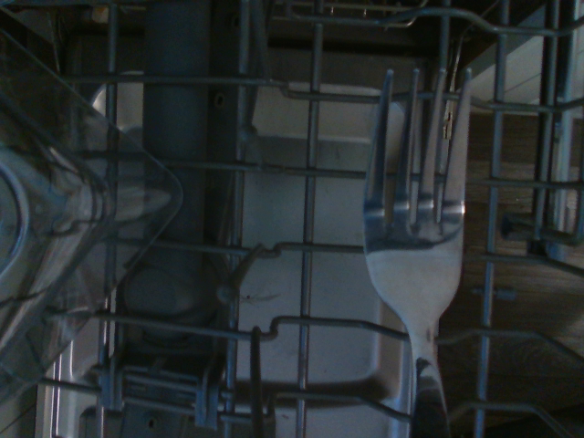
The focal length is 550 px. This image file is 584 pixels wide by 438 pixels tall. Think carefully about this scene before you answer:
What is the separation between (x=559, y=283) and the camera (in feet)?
2.166

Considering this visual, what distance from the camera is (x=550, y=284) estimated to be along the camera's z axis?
0.659m

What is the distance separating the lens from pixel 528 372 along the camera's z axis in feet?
2.075

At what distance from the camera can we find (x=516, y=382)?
631 millimetres

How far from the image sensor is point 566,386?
24.99 inches

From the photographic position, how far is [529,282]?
65.5cm

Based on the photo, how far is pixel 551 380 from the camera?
0.634m
